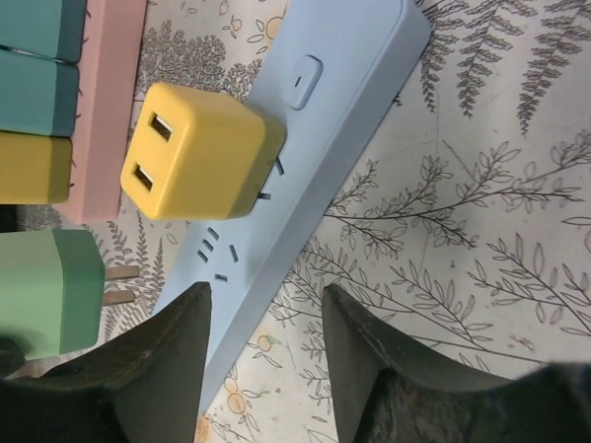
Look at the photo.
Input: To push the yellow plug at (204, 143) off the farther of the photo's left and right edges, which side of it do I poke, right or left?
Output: left
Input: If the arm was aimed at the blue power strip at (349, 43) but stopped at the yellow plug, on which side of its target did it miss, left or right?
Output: left
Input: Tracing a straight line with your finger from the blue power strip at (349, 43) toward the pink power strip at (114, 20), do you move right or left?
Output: left
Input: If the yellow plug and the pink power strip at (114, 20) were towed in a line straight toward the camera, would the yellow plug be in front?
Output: yes
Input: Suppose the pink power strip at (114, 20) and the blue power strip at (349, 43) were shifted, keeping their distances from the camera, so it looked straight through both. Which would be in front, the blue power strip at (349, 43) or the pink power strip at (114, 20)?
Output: the blue power strip
